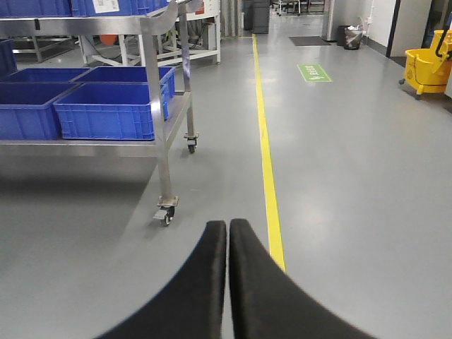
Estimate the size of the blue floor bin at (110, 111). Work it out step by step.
Real size ≈ 39.8 cm
Endpoints: (57, 111), (150, 111)
Size in pixels = 150 − 57 = 93 px
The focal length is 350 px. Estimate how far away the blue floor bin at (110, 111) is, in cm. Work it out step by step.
Depth = focal length × real size ÷ size in pixels = 350 × 39.8 ÷ 93 = 149.8 cm
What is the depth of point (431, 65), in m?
2.82
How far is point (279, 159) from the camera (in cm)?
211.9
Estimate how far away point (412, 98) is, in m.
3.07
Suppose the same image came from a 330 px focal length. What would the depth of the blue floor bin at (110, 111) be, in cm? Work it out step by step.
Depth = focal length × real size ÷ size in pixels = 330 × 39.8 ÷ 93 = 141.2 cm
